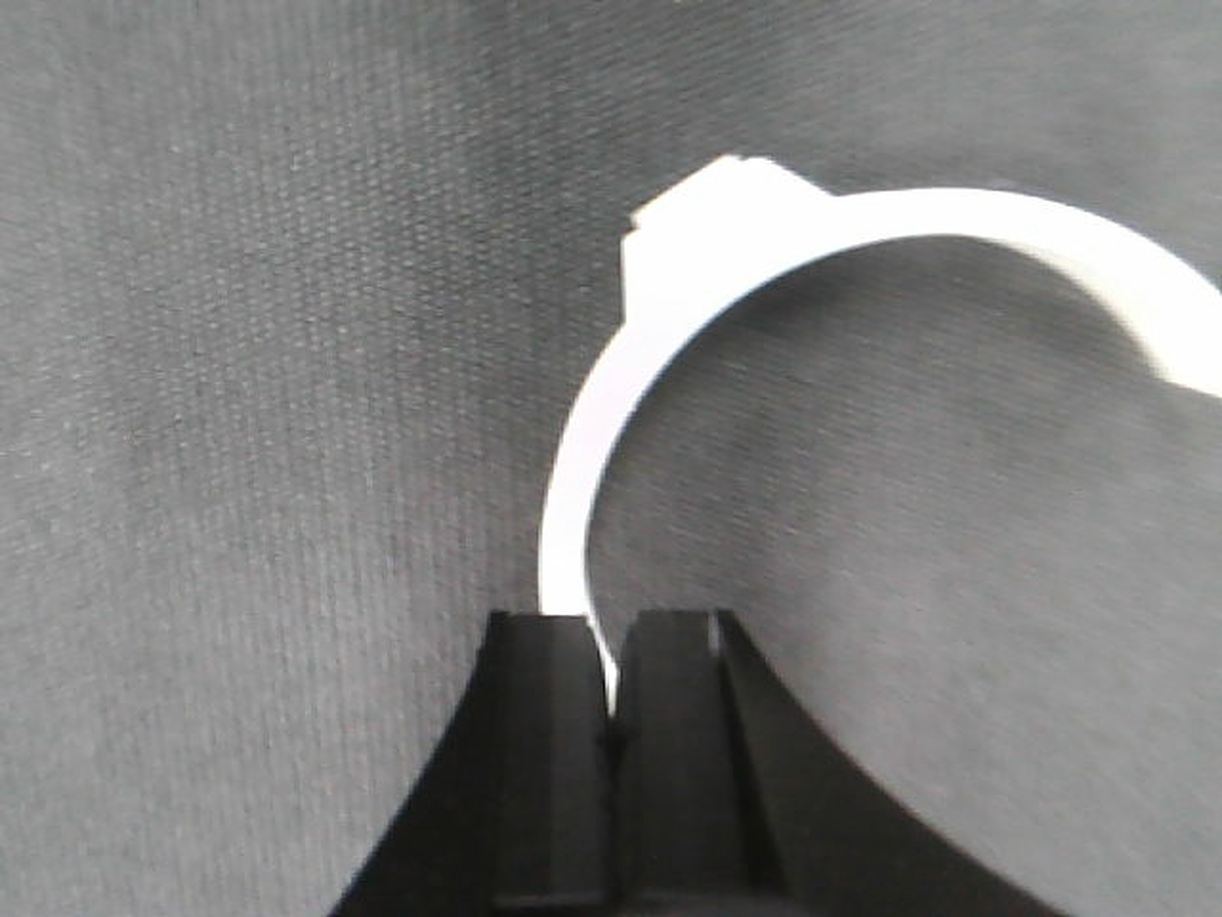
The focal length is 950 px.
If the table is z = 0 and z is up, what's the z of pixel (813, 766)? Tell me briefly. Its height is 8.4 cm.
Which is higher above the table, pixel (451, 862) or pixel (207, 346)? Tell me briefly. Pixel (451, 862) is higher.
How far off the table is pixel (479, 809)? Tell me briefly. Its height is 8.7 cm.
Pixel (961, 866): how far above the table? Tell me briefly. It's 9.7 cm up.
